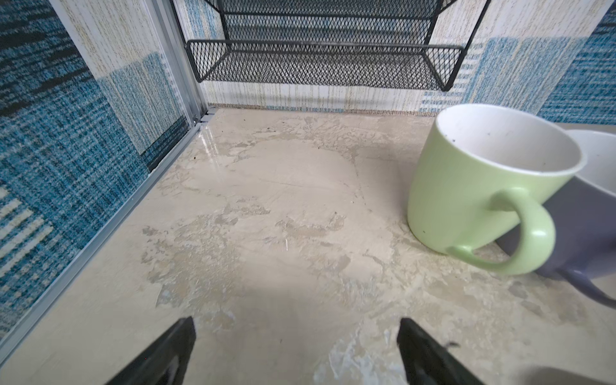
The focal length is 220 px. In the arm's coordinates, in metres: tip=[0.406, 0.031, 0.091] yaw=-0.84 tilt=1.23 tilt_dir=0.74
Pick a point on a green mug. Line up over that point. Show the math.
Green mug: pixel (497, 169)
Where the gripper would land: (297, 347)
Error right in the image ≈ 0.120 m
Error up in the image ≈ 0.063 m
Image right, in the arm's axes = (cos(yaw), sin(yaw)) = (cos(-0.84), sin(-0.84)) = (0.667, -0.745)
Image up, in the arm's axes = (-sin(yaw), cos(yaw)) = (0.745, 0.667)
Move = error right × image right + error up × image up = 0.120 × (0.667, -0.745) + 0.063 × (0.745, 0.667) = (0.127, -0.047) m
Target = tip + move = (0.406, 0.031) + (0.127, -0.047) = (0.533, -0.016) m
Length of the move = √(0.127² + (-0.047)²) = 0.135 m
Lined up before the move (within 0.02 m)? 0.135 ≥ 0.02, so no
